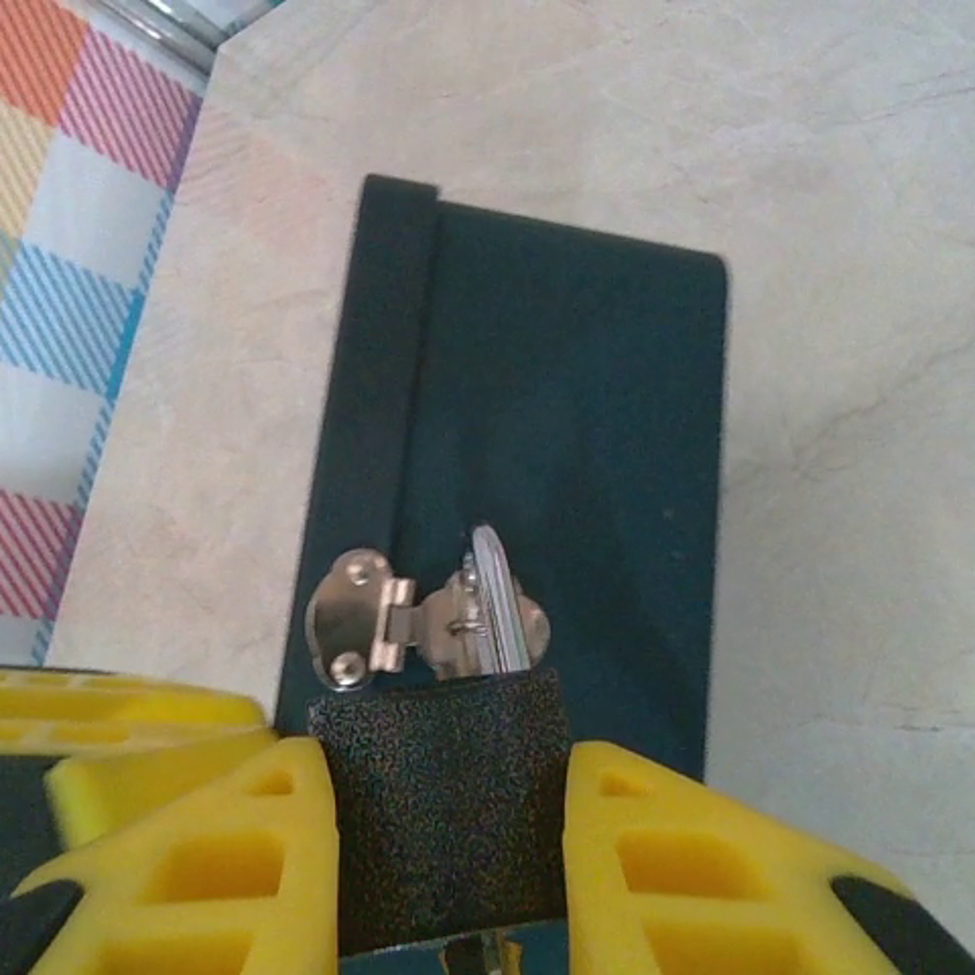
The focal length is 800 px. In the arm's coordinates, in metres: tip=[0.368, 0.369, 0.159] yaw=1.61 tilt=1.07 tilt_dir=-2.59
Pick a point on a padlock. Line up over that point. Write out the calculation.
Padlock: pixel (433, 742)
Going straight down, the gripper lands at: (850, 808)
Error right in the image ≈ 0.001 m
Error up in the image ≈ 0.005 m
Image right, in the arm's axes = (cos(yaw), sin(yaw)) = (cos(1.61), sin(1.61)) = (-0.039, 0.999)
Image up, in the arm's axes = (-sin(yaw), cos(yaw)) = (-0.999, -0.039)
Move = error right × image right + error up × image up = 0.001 × (-0.039, 0.999) + 0.005 × (-0.999, -0.039) = (-0.005, 0.001) m
New position = tip + move = (0.368, 0.369) + (-0.005, 0.001) = (0.363, 0.370) m
Length of the move = √((-0.005)² + 0.001²) = 0.005 m
Lined up already (within 0.02 m)? 0.005 < 0.02, so yes
